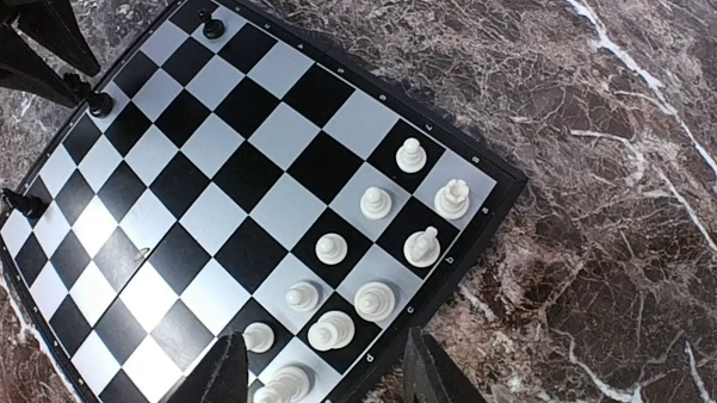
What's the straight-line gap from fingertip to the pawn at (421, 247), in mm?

95 millimetres.

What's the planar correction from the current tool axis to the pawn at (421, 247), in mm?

Right: 43 millimetres / down: 30 millimetres.

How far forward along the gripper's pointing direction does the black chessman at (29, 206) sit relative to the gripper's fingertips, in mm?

141 millimetres.

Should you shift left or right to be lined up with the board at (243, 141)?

Left.

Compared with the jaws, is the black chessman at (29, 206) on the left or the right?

Left.

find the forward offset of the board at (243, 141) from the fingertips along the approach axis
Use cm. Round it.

15 centimetres.

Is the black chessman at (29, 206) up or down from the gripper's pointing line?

Down.

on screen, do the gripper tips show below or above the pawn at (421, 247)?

Below.

